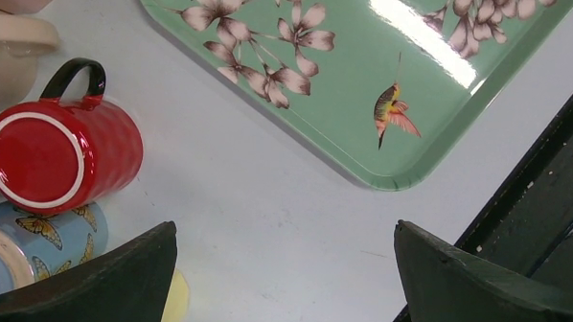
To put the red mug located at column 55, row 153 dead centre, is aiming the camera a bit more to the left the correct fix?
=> yes
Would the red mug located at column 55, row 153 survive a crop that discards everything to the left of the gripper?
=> no
